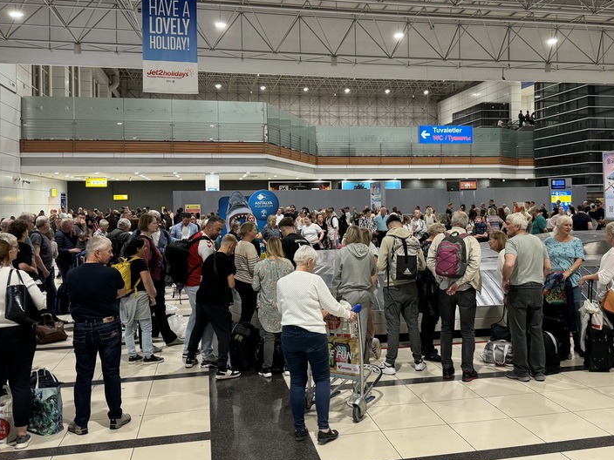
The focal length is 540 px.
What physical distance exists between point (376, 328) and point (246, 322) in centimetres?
199

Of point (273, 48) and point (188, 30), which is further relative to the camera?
point (273, 48)

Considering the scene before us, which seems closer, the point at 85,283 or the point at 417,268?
the point at 85,283

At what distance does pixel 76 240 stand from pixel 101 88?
29.1m

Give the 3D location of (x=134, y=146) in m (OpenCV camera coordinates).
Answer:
(-7.15, -3.51, 22.86)

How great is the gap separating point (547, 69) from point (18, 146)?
2028 cm

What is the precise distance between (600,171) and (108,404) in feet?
99.1

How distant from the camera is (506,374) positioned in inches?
230

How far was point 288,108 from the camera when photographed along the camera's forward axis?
41.3 m

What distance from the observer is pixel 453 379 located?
18.8ft

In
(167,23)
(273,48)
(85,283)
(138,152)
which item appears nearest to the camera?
(85,283)

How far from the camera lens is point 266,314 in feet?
18.3

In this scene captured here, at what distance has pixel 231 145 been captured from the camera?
913 inches

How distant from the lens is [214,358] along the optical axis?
6672 millimetres

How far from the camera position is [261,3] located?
53.8 ft

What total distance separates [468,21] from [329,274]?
12.2 m

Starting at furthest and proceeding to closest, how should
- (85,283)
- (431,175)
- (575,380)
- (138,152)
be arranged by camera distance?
(431,175) → (138,152) → (575,380) → (85,283)

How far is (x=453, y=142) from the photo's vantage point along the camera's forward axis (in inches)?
1080

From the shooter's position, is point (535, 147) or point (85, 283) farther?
point (535, 147)

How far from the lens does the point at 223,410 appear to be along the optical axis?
5.14m

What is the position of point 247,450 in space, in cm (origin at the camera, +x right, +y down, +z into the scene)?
(-45, 169, 427)

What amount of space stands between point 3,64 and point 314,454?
20.7 m

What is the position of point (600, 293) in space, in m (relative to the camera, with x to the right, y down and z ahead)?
(3.30, 0.71, 5.81)
